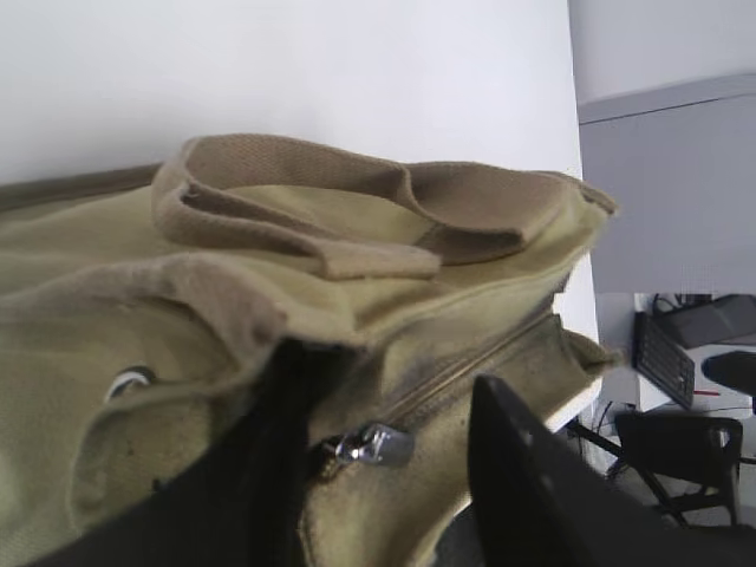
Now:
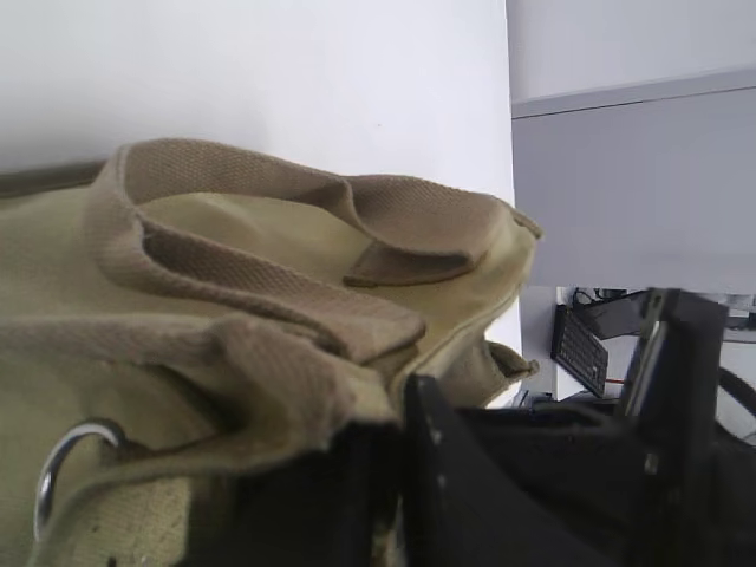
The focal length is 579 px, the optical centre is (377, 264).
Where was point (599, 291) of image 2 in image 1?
[681, 297]
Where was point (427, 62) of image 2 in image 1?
[487, 67]
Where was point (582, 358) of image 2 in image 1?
[667, 368]
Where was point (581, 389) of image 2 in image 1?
[667, 400]
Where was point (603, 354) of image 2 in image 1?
[688, 365]
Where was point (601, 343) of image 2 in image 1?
[686, 352]
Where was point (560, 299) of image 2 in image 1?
[639, 306]
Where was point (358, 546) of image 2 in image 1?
on the gripper
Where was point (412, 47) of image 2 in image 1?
[473, 54]
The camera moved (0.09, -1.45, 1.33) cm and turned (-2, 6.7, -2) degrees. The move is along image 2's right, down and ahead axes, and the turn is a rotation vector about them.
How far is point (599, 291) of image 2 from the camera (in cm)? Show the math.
In image 1: (681, 297)
Lens distortion: small
With the camera's turn undone = (681, 297) rotated by (2, -6.7, 2) degrees = (598, 284)
Shift in y = 284 − 291 = -7 px, too small to triangulate
Depth by eye ≈ 128.5 cm
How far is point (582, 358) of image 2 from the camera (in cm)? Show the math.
In image 1: (667, 368)
Lens distortion: small
With the camera's turn undone = (667, 368) rotated by (2, -6.7, 2) degrees = (582, 351)
Shift in y = 351 − 358 = -7 px, too small to triangulate
Depth by eye ≈ 132.1 cm
